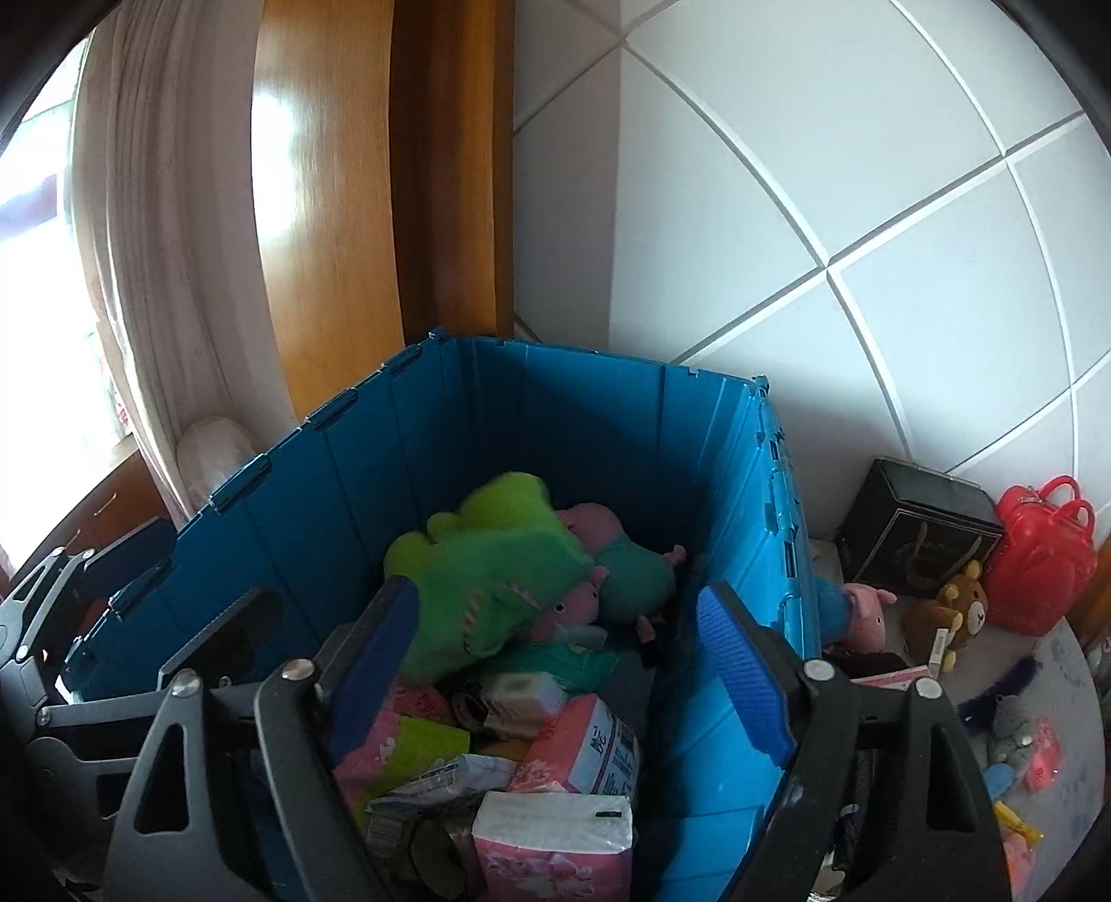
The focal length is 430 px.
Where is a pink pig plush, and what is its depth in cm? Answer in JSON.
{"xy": [591, 521], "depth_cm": 53.9}
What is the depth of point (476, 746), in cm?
34.0
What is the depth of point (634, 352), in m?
0.60
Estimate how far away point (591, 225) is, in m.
0.51
